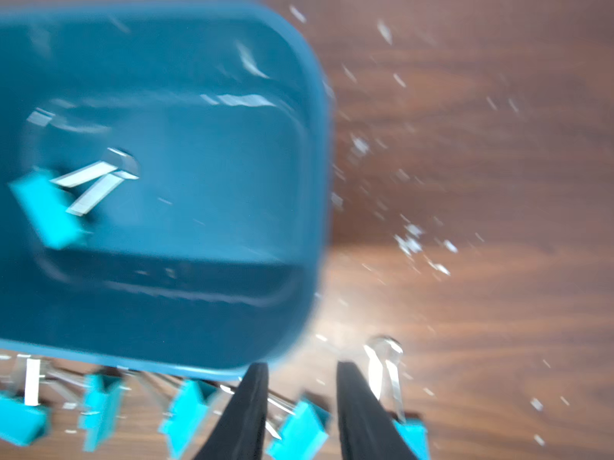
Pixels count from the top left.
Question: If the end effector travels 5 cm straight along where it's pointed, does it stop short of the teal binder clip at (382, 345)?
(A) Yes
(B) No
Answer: A

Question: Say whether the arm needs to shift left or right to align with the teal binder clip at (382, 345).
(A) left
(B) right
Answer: B

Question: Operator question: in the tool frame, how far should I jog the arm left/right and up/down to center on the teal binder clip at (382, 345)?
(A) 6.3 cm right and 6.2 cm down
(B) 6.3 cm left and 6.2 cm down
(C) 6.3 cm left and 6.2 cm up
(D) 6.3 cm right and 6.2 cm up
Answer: A

